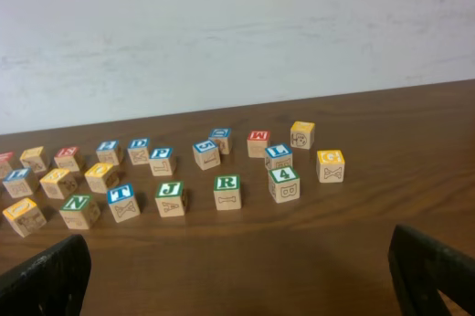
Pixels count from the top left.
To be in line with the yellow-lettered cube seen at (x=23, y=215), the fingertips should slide 9.7in left.
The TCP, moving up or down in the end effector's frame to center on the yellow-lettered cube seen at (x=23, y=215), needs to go 5.6in down.
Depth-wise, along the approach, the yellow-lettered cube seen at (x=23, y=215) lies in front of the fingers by 8.2in.
